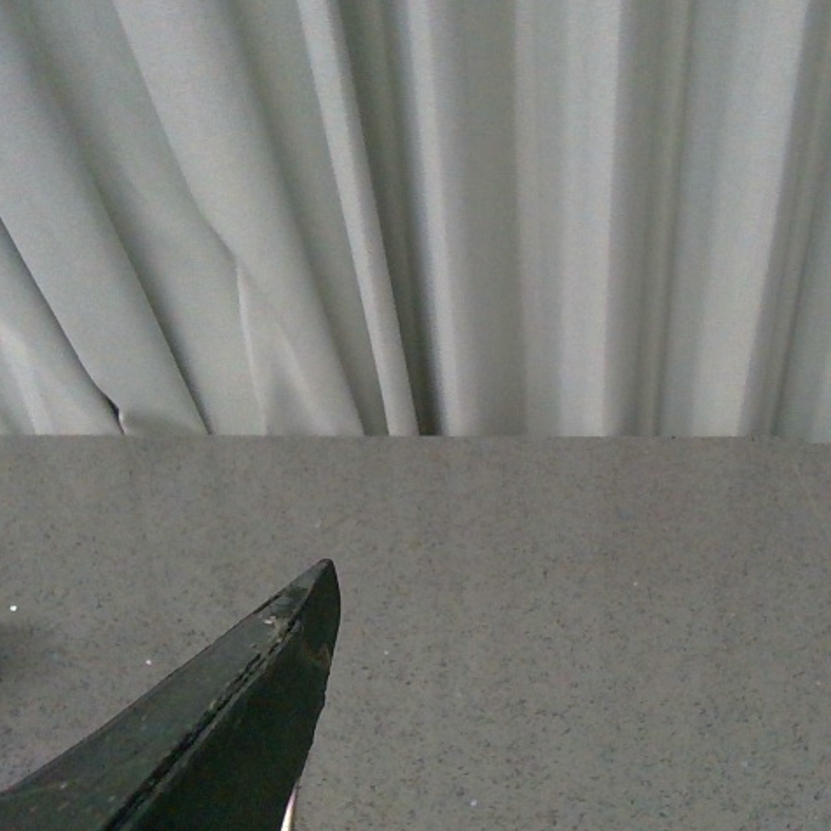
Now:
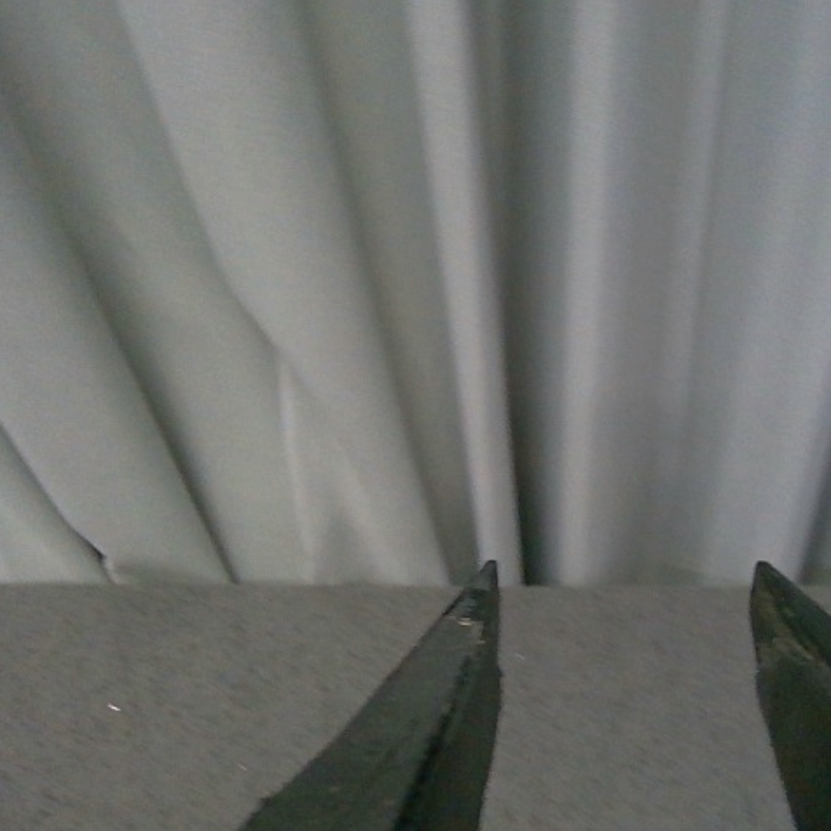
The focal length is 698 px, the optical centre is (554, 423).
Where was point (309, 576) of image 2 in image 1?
[264, 429]
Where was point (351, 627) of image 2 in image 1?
[291, 456]
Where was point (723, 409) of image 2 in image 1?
[552, 300]
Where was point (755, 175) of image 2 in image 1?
[548, 129]
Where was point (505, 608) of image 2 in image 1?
[401, 445]
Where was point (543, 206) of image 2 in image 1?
[406, 153]
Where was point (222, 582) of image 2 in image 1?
[202, 434]
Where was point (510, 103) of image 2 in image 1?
[378, 84]
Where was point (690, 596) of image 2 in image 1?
[536, 438]
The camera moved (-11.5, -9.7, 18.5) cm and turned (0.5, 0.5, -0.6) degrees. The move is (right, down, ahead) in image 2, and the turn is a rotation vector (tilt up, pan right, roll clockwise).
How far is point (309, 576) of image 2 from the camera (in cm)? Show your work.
Match in image 1: (264, 429)
Lens distortion: small
Without the rotation = (264, 429) rotated by (-0.5, -0.5, 0.6) degrees = (257, 432)
Disparity in y = 432 − 576 = -144 px
Pixels from centre = 432 − 423 = 9 px
Depth = (focal length × move down − pixels from centre × move ahead) ÷ disparity = (698 × (-9.7) − 9 × 18.5) ÷ (-144) = (-6770.6 − 166.5) ÷ (-144) = -6937.1 ÷ (-144) = 48.2 cm
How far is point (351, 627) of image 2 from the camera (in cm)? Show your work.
Match in image 1: (291, 456)
Lens distortion: small
Without the rotation = (291, 456) rotated by (-0.5, -0.5, 0.6) degrees = (284, 459)
Disparity in y = 459 − 627 = -168 px
Pixels from centre = 459 − 423 = 36 px
Depth = (focal length × move down − pixels from centre × move ahead) ÷ disparity = (698 × (-9.7) − 36 × 18.5) ÷ (-168) = (-6770.6 − 666) ÷ (-168) = -7436.6 ÷ (-168) = 44.3 cm
